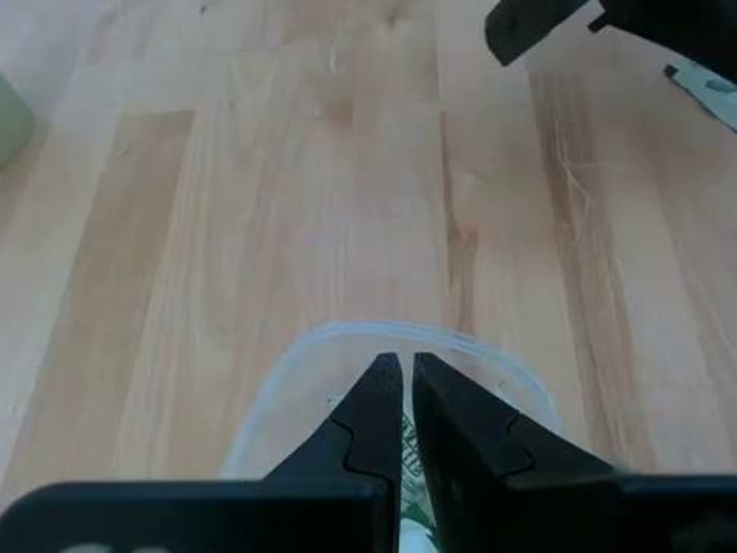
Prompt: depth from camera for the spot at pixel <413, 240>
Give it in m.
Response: 0.231

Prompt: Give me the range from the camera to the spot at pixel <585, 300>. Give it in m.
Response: 0.207

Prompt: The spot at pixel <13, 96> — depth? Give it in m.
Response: 0.288

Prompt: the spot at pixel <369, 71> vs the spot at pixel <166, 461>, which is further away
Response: spot at pixel <369, 71>

